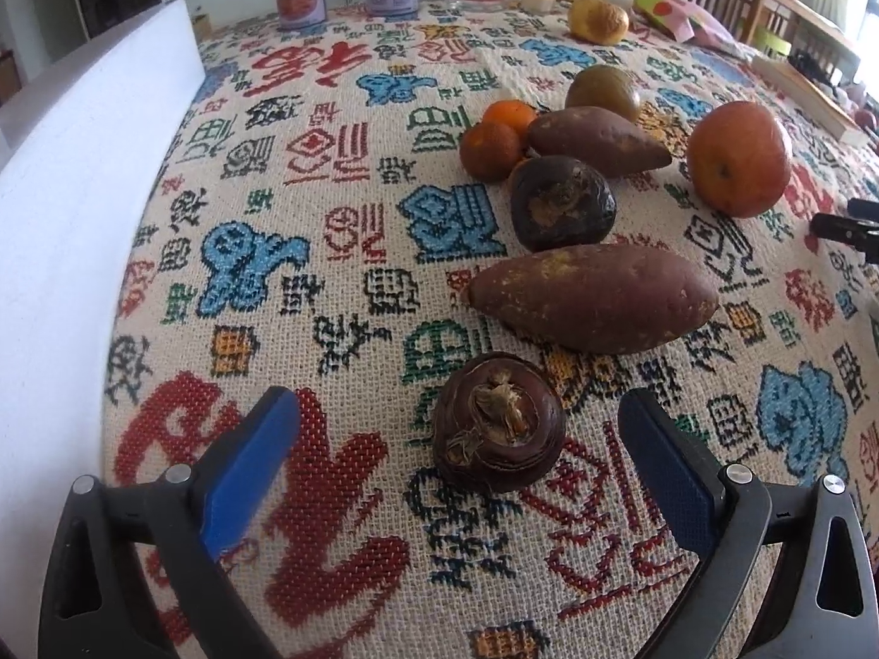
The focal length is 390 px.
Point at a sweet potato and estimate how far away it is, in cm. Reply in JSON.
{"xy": [608, 298], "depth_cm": 11.9}
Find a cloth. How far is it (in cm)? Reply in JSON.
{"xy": [313, 233], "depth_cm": 17.5}
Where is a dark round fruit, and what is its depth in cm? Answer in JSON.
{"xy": [562, 201], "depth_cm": 14.2}
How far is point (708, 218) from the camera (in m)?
0.19
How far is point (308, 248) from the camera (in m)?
0.17
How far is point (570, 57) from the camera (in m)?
0.32
